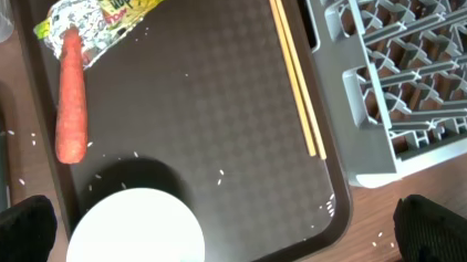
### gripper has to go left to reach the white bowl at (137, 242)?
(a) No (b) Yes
b

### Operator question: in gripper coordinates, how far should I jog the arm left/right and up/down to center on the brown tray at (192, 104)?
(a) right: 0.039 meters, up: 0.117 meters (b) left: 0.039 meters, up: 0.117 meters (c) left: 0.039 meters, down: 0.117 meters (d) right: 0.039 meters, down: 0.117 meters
c

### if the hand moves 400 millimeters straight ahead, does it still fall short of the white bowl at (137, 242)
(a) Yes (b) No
b

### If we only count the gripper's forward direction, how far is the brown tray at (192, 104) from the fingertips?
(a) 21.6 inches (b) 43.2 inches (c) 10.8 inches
c

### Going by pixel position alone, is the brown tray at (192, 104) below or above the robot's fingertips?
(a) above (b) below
a

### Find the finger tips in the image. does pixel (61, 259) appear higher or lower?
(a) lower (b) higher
a

